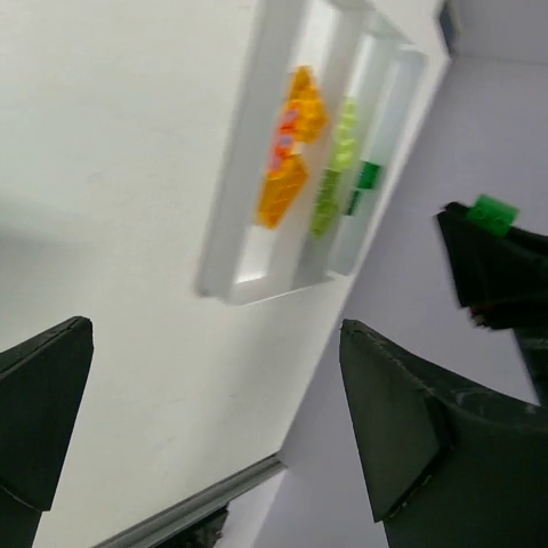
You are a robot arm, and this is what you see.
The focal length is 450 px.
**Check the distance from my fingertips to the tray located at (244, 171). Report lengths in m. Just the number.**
0.221

